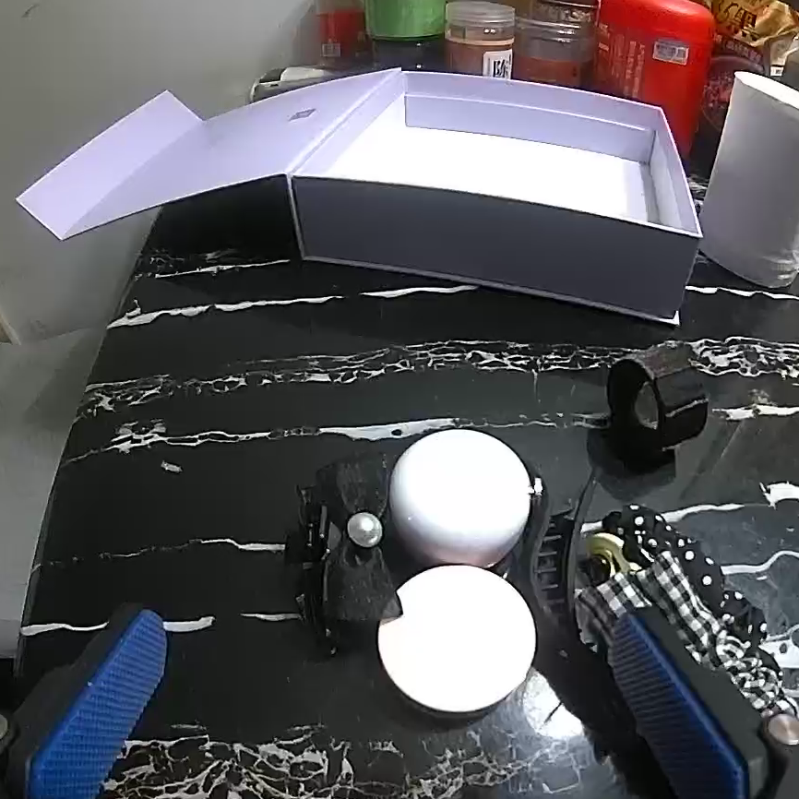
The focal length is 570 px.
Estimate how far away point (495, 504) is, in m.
0.197
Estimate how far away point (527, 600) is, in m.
0.206
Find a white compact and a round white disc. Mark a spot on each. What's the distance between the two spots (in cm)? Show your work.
White compact: at (457, 489), depth ≈ 20.0 cm
Round white disc: at (462, 643), depth ≈ 18.0 cm
Gap across the image ≈ 5.0 cm
Depth gap = 20.0 - 18.0 = 2.0 cm
Distance = sqrt(gap across the image^2 + depth gap^2) = sqrt(5.0^2 + 2.0^2) = 5.4 cm
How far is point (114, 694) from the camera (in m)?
0.089
